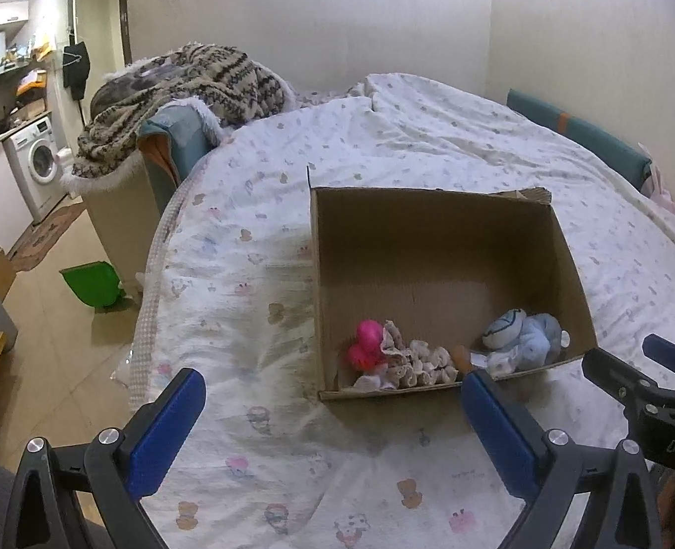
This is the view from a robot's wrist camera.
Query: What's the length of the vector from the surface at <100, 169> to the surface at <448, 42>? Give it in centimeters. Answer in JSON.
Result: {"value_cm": 182.6}
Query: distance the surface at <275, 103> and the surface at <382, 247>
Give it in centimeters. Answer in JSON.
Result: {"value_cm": 84.5}
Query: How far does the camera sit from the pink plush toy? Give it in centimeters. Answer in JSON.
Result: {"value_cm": 27.1}
